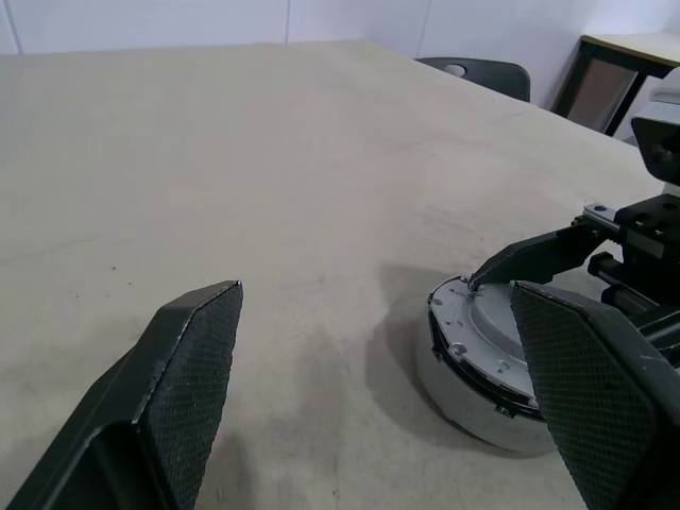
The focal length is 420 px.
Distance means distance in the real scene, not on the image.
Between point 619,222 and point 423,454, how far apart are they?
13.7 cm

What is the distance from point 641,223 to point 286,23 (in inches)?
29.53

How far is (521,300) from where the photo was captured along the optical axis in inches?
3.98

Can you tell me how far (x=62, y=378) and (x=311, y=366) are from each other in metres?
0.11

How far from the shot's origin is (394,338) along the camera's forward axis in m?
0.22

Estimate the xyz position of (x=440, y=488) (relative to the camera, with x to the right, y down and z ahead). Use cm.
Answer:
(3.9, 9.0, 16.5)

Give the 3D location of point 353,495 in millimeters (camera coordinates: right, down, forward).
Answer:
(4, 90, 159)

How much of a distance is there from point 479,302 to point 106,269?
20.0 centimetres

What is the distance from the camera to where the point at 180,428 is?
0.07m

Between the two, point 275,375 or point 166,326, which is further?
point 275,375

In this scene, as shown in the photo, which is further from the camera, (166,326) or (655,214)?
(655,214)

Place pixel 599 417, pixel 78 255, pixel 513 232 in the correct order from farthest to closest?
1. pixel 513 232
2. pixel 78 255
3. pixel 599 417

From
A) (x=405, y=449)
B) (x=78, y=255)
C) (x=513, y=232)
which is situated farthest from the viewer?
(x=513, y=232)

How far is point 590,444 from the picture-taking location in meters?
0.07

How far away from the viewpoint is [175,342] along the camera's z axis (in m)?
0.07

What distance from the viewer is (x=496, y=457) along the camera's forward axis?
0.18 meters

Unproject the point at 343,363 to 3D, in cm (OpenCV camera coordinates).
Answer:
(0.1, 5.1, 20.6)

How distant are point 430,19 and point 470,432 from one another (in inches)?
39.98

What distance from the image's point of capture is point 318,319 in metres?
0.23

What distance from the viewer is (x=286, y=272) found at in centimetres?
25.4

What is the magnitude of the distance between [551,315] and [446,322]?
102 millimetres

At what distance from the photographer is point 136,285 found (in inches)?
9.01

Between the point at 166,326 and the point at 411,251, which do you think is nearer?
the point at 166,326
